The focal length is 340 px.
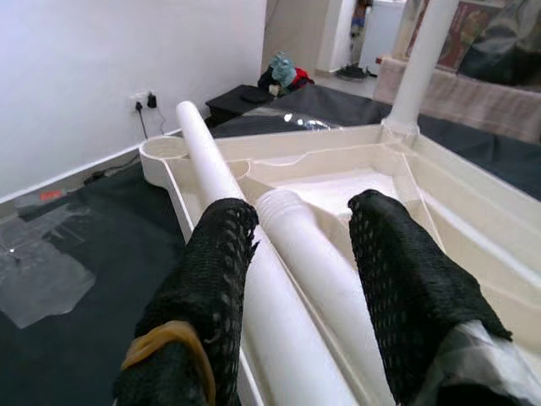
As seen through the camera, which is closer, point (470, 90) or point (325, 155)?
point (325, 155)

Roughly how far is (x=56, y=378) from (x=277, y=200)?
0.170 m

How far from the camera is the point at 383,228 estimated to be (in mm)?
78

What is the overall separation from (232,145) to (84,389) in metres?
0.232

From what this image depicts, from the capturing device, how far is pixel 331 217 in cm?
26.1

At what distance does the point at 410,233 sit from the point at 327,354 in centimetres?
11.0

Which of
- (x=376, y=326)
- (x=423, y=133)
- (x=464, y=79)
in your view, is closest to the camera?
(x=376, y=326)

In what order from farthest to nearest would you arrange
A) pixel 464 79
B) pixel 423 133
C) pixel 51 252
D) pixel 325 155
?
pixel 464 79 > pixel 423 133 > pixel 325 155 > pixel 51 252

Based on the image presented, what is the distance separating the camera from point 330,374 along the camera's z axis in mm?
150

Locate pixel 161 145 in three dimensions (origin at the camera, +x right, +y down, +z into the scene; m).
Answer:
(-0.112, -0.054, 0.343)

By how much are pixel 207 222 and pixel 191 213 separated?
0.222 m

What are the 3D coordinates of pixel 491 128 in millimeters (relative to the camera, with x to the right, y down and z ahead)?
(615, -199, 958)

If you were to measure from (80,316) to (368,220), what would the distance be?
20.6cm

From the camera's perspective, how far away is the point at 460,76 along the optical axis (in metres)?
0.946

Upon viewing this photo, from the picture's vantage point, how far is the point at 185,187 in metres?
0.322

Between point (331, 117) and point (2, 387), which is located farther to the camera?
point (331, 117)

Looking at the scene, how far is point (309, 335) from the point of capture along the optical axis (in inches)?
6.50

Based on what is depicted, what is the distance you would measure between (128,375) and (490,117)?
43.98 inches

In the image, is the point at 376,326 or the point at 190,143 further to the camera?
the point at 190,143

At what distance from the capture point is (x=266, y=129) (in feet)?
1.570

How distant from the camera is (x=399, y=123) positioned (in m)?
0.423

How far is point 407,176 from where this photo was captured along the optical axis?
0.358m

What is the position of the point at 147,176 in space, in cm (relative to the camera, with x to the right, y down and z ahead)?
(-12.3, -2.2, 33.4)
